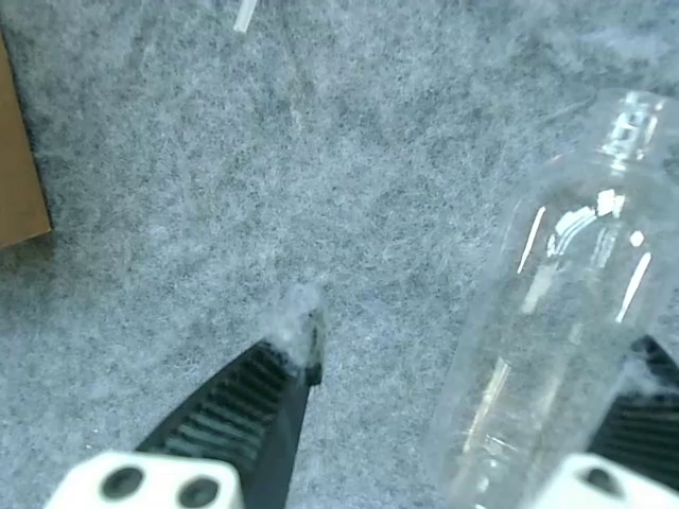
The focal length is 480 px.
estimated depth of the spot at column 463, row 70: 5.1 inches
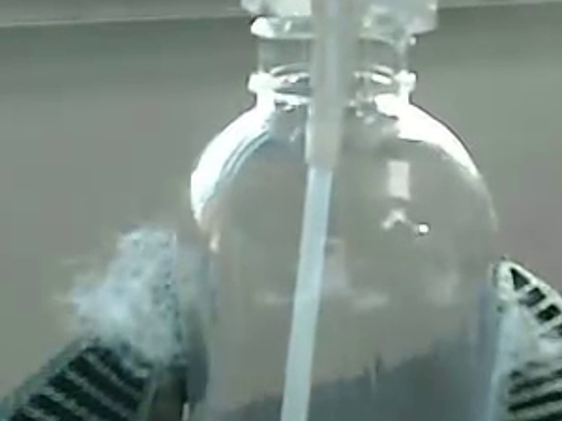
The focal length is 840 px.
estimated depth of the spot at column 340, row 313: 3.8 inches
